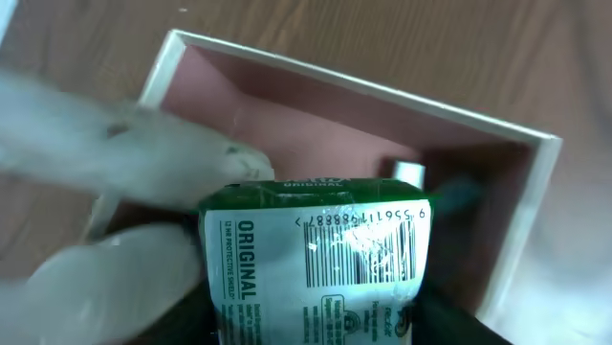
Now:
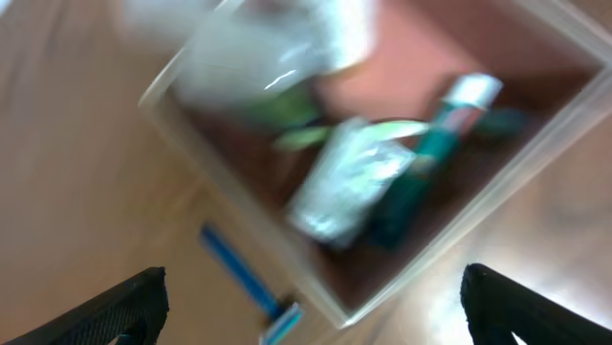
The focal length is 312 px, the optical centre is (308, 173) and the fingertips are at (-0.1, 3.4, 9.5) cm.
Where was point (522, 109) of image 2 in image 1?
[468, 178]
